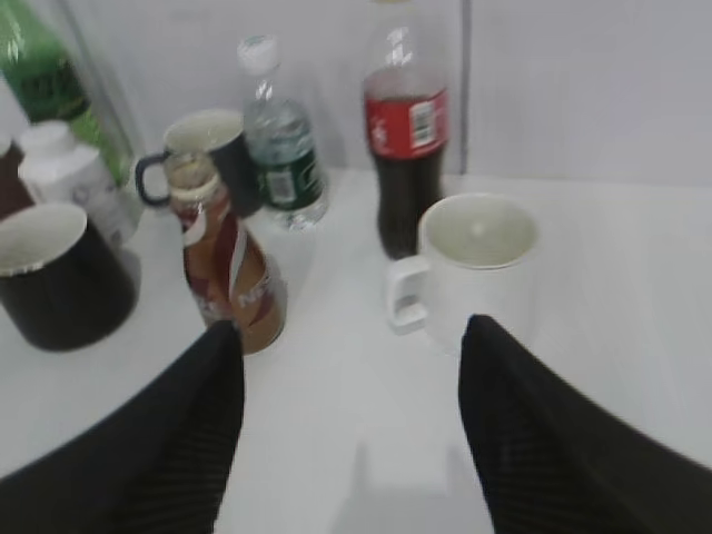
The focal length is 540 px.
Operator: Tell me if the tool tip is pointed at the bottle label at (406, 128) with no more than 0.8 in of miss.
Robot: No
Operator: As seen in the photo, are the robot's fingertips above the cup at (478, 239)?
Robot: No.
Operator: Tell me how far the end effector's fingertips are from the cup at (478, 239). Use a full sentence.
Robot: The cup at (478, 239) is located 11.5 in from the end effector's fingertips.
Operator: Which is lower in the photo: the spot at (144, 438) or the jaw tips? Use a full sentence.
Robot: The spot at (144, 438) is lower in the photo.
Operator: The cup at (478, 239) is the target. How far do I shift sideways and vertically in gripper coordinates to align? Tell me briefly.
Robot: Move 3.8 in right and 3.4 in down.
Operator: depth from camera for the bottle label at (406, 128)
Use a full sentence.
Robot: The distance from the camera to the bottle label at (406, 128) is 14.7 in.
